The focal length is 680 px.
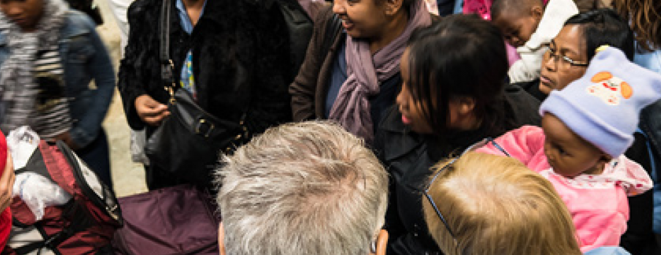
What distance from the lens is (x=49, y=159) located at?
2312 mm

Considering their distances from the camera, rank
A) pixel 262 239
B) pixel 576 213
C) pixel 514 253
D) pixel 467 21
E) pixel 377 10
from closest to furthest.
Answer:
pixel 262 239 < pixel 514 253 < pixel 576 213 < pixel 467 21 < pixel 377 10

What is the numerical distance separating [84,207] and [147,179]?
1204 mm

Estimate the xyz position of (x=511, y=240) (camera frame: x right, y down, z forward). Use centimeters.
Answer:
(35, 23, 141)

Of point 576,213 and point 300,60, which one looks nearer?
point 576,213

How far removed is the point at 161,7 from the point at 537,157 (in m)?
1.75

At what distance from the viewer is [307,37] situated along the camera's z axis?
3158 millimetres

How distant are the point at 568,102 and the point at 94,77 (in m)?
2.05

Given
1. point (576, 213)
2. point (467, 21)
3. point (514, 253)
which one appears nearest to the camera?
point (514, 253)

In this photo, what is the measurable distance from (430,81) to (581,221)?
0.60 meters

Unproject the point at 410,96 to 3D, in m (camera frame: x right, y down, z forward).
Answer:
(0.25, -0.10, 2.26)

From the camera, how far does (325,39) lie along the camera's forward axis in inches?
118

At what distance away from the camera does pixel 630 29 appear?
2.72 metres

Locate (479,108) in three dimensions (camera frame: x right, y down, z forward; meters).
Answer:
(0.46, -0.06, 2.27)

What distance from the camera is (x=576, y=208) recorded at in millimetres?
1917

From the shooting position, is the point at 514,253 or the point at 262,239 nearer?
the point at 262,239

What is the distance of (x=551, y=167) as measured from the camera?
212 cm

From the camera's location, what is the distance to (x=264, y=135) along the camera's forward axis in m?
1.28

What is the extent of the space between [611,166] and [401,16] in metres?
1.02

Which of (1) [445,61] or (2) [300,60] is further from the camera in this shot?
(2) [300,60]

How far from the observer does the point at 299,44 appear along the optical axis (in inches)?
124

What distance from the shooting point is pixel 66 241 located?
221 centimetres

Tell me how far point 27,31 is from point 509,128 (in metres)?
2.00
